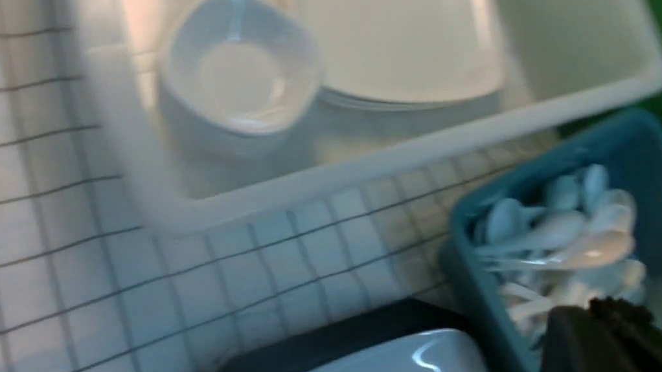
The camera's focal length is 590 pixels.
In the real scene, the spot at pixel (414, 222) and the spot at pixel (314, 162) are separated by 0.115 m, point to point.
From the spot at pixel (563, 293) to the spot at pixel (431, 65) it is 0.259 m.
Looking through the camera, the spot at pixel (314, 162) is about 0.558 m away.
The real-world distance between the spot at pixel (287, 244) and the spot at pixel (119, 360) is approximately 0.160 m.
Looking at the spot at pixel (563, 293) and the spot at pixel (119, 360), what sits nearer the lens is the spot at pixel (119, 360).
